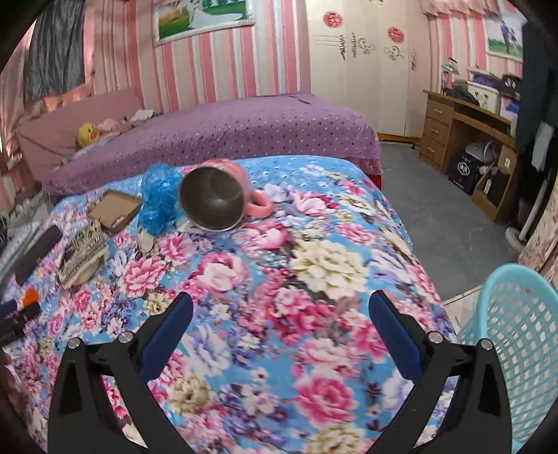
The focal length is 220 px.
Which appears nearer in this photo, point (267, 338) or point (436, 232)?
point (267, 338)

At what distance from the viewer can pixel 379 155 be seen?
85.8 cm

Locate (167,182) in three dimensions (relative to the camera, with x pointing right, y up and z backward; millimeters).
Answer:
(-135, 56, -229)

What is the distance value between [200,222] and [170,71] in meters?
2.96

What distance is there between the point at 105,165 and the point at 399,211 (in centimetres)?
161.9

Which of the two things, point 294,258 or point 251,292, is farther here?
point 294,258

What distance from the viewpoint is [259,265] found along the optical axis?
7.64 inches

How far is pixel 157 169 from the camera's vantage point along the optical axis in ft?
0.78

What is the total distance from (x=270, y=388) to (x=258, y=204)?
201mm

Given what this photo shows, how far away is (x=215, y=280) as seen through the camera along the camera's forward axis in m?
0.18

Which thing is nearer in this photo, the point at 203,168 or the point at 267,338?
the point at 267,338

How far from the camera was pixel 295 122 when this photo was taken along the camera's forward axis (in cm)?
81.5

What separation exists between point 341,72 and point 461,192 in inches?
63.43

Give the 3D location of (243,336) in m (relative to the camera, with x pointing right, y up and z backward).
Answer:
(-0.027, -0.080, -0.144)

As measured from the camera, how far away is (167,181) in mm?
229

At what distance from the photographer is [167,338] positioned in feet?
0.24

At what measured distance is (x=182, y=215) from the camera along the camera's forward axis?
0.26m

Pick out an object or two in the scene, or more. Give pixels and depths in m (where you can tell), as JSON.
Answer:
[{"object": "light blue mesh basket", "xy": [516, 335]}, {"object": "orange cup", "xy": [30, 296]}, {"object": "wooden desk", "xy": [464, 129]}, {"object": "purple bed", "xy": [227, 129], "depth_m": 0.816}, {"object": "tablecloth", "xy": [314, 279], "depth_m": 0.175}]
